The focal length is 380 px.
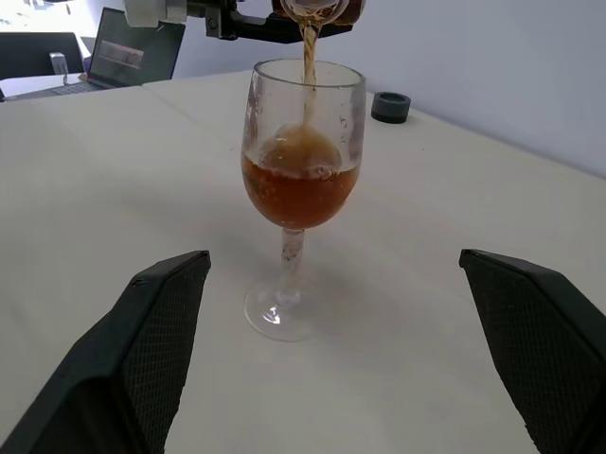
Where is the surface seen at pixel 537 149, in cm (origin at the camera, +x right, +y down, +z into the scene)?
(37.2, -12.5, 58.1)

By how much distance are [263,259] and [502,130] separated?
1.643 feet

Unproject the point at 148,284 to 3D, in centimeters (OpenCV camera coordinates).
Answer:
(-3.0, 1.1, 7.4)

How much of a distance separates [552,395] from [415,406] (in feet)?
0.59

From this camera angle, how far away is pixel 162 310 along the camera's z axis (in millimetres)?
71

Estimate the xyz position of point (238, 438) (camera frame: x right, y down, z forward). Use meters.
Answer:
(-0.034, 0.115, 0.203)

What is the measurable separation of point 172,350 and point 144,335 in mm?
13

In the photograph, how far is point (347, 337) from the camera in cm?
26.7

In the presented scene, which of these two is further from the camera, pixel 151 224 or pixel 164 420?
pixel 151 224

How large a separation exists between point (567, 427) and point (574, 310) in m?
0.02

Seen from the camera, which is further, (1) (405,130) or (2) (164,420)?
(1) (405,130)

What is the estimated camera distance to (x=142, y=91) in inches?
25.73

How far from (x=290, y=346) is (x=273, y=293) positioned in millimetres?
49

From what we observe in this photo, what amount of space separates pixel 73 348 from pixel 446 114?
0.71 m

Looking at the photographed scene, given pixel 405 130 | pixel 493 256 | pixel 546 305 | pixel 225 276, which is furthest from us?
pixel 405 130

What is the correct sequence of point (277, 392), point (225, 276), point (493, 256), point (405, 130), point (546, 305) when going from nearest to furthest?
point (546, 305)
point (493, 256)
point (277, 392)
point (225, 276)
point (405, 130)

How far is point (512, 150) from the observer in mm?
580

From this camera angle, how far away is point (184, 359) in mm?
82

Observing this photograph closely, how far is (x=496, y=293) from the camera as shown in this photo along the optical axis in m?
0.09

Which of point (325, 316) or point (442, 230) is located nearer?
point (325, 316)

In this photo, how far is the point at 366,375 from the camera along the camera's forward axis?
24.3cm

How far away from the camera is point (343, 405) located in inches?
8.89

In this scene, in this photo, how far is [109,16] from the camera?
1.02 metres
